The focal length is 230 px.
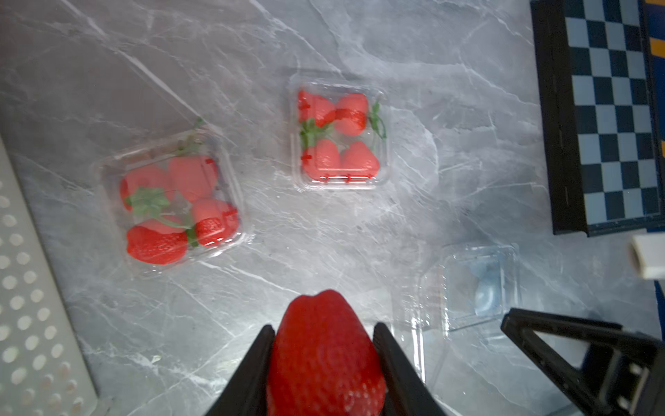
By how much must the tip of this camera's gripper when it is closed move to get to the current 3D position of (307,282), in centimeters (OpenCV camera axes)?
(-2.0, 2.7, 15.5)

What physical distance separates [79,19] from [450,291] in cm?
46.8

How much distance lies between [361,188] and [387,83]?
12.5 centimetres

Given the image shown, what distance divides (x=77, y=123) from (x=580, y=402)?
1.476 feet

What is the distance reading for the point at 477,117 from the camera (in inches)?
12.16

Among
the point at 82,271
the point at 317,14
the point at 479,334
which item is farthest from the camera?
the point at 479,334

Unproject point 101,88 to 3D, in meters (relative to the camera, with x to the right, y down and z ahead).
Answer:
(-0.208, -0.101, 0.215)

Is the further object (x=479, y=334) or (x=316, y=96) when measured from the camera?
(x=479, y=334)

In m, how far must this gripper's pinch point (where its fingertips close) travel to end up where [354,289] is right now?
0.173

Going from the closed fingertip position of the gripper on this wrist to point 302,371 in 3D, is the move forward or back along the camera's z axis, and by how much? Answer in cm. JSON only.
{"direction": "back", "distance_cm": 3.1}

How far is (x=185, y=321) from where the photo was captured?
8.77 inches

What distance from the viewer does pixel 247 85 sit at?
9.63 inches

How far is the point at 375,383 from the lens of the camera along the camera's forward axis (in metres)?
0.064

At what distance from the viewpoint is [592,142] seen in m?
0.304

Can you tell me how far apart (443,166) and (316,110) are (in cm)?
17.7

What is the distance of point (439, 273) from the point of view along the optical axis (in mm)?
286

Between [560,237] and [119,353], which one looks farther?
[560,237]

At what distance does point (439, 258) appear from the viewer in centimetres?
28.7

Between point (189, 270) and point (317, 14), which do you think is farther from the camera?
point (317, 14)

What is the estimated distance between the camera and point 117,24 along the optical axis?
0.723 ft

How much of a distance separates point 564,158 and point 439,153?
0.592 feet

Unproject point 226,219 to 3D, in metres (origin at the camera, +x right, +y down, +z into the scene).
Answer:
(-0.085, 0.012, 0.199)

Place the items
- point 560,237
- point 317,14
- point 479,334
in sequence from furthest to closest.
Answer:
1. point 560,237
2. point 479,334
3. point 317,14

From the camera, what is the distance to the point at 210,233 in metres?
0.197

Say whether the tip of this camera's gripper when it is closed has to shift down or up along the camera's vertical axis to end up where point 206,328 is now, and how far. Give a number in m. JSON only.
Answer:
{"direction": "down", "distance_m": 0.063}

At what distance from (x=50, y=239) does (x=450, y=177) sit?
41.3 centimetres

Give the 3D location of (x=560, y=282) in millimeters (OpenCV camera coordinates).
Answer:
(334, 103, 330)
